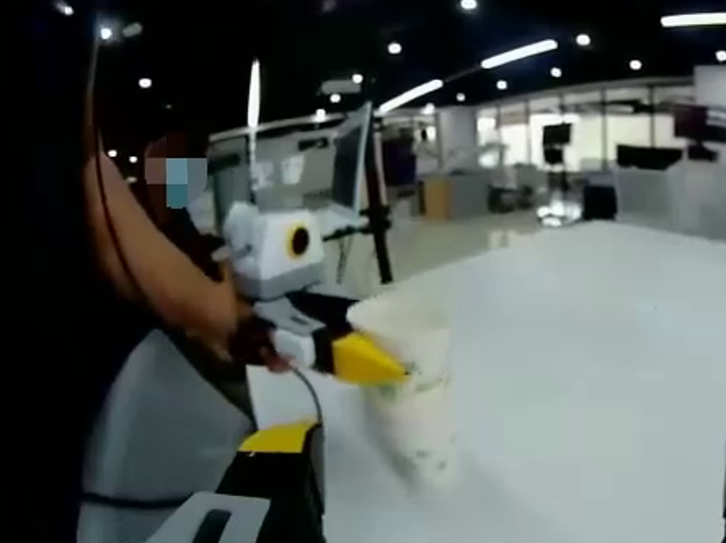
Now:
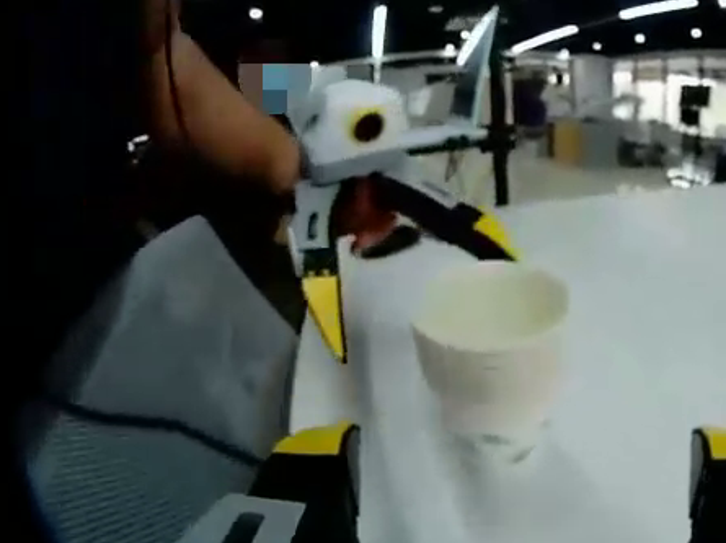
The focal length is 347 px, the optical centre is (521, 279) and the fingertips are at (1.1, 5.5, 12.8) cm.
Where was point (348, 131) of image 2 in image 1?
[285, 247]
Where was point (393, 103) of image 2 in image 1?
[311, 218]
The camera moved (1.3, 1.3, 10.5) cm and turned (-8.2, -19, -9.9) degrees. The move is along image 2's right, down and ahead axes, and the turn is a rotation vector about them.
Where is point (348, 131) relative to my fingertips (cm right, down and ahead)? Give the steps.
Same point in image 1: (285, 247)
Lens distortion: too large to triangulate
Depth ≈ 18.6 cm
Right of the camera ≈ -11.0 cm
Down from the camera ≈ -9.4 cm
Offset = (right, down, depth) − fingertips = (-11.0, -9.4, 18.6) − (1.1, 5.5, 12.8) = (-12.1, -14.9, 5.8) cm
Between the fingers? no
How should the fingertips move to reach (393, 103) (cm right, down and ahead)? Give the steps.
Same point in image 1: (311, 218)
Lens distortion: too large to triangulate
Depth ≈ 19.4 cm
Right of the camera ≈ -8.3 cm
Down from the camera ≈ -11.5 cm
Offset = (right, down, depth) − fingertips = (-8.3, -11.5, 19.4) − (1.1, 5.5, 12.8) = (-9.4, -17.0, 6.6) cm
Between the fingers? no
